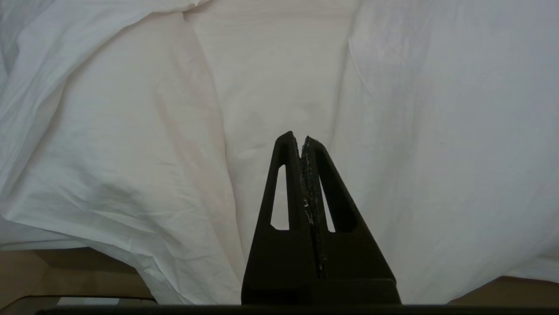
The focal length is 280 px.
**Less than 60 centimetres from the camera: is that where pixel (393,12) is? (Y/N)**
Y

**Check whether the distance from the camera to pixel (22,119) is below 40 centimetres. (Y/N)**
Y

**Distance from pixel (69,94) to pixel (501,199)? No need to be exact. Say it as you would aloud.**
forty centimetres

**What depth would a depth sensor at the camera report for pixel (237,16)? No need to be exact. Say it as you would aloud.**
forty-five centimetres

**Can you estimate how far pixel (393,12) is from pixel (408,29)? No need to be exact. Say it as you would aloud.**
five centimetres

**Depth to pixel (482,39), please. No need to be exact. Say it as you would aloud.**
twenty-nine centimetres

